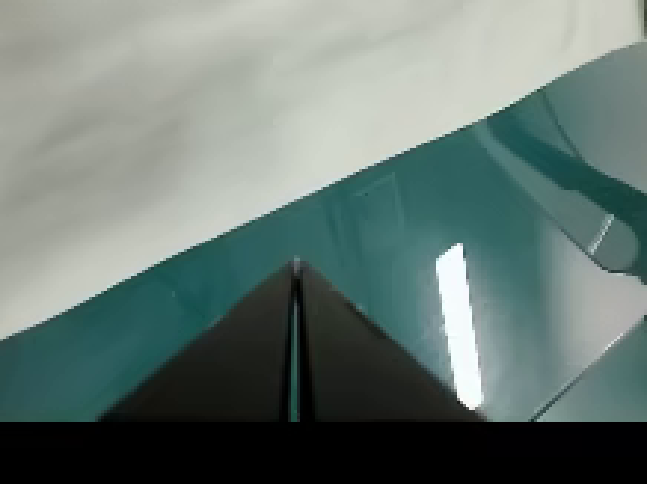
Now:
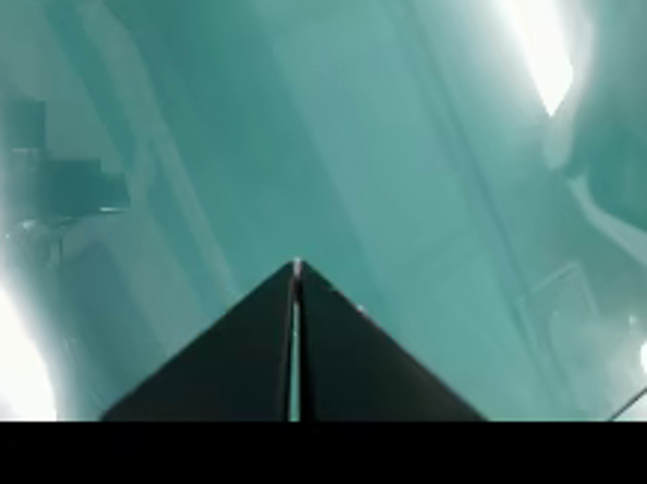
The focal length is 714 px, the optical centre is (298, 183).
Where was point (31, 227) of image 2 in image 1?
out of view
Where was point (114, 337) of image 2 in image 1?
out of view
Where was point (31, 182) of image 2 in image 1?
out of view
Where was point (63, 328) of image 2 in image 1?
out of view
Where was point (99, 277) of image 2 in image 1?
out of view
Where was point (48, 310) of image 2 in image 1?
out of view
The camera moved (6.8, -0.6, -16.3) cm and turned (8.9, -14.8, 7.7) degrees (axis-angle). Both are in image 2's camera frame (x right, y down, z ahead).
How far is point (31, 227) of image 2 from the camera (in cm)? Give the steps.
Same point in image 1: out of view, so can't triangulate
Estimated depth: about 39.3 cm
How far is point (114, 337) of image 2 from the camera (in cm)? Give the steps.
Same point in image 1: out of view, so can't triangulate
Estimated depth: about 41.3 cm
